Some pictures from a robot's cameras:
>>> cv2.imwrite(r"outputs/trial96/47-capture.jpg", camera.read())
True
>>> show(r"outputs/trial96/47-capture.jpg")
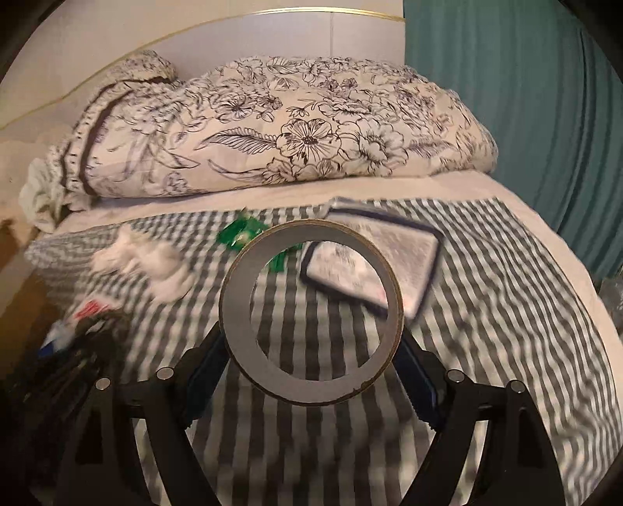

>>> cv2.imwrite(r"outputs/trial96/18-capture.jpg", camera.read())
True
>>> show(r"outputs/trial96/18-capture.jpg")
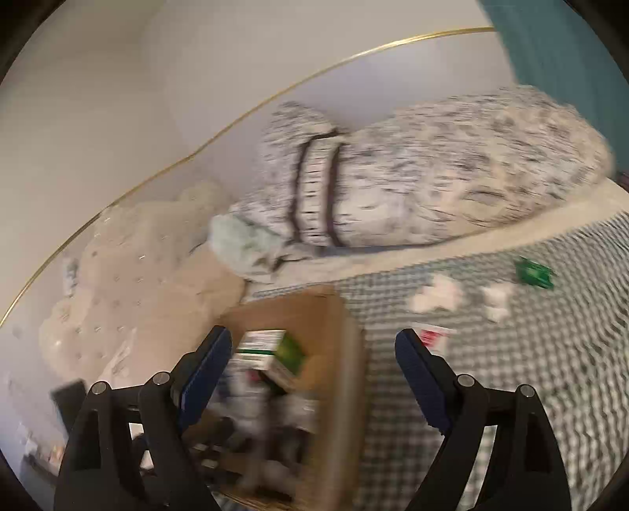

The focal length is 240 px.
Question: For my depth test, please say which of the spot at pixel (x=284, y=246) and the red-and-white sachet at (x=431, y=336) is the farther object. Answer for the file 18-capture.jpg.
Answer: The spot at pixel (x=284, y=246).

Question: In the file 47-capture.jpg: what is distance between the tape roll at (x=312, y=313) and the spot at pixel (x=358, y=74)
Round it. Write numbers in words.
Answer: Sixty-one centimetres.

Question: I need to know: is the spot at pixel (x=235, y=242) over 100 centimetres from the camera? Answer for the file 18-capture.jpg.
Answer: Nope.

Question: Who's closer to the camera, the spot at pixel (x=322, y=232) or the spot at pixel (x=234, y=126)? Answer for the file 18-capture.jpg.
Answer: The spot at pixel (x=322, y=232).

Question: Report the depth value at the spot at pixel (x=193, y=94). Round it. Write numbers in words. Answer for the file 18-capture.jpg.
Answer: One hundred nineteen centimetres.

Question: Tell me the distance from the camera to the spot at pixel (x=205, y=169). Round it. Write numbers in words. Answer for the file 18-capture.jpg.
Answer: One hundred fifty-seven centimetres.

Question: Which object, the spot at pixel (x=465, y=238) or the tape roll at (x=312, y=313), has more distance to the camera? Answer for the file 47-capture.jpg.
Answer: The spot at pixel (x=465, y=238).

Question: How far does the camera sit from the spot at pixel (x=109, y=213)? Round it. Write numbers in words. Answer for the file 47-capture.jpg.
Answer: Thirty-nine centimetres.

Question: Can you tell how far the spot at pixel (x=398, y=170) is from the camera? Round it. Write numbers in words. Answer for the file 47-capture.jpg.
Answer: Forty centimetres.

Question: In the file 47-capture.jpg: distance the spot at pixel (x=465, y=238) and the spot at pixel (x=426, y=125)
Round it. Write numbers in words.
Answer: Twenty-nine centimetres.

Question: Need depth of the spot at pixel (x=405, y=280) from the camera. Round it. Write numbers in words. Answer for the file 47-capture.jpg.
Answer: Eighteen centimetres.

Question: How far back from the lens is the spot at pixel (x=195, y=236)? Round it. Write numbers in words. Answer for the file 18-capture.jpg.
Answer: One hundred thirty-six centimetres.

